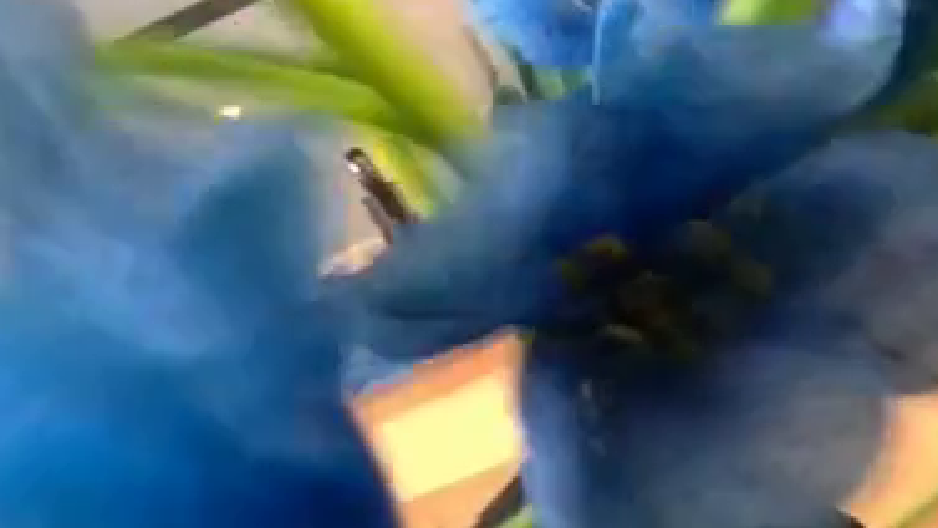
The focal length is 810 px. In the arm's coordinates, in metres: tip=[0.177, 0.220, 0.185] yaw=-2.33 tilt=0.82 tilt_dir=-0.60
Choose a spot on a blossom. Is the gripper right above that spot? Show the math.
Blossom: pixel (747, 265)
Where the gripper would land: (652, 462)
Gap right in the picture ≈ 0.012 m
Gap up in the picture ≈ 0.010 m
Picture right, in the arm's axes = (cos(yaw), sin(yaw)) = (cos(-2.33), sin(-2.33)) = (-0.688, -0.725)
Picture up, in the arm's axes = (-sin(yaw), cos(yaw)) = (0.725, -0.688)
Move = gap right × picture right + gap up × picture up = 0.012 × (-0.688, -0.725) + 0.010 × (0.725, -0.688) = (-0.001, -0.016) m
Target = tip + move = (0.177, 0.220) + (-0.001, -0.016) = (0.176, 0.204) m
Length of the move = √((-0.001)² + (-0.016)²) = 0.016 m
Lined up (within 0.02 m)? 0.016 < 0.02, so yes
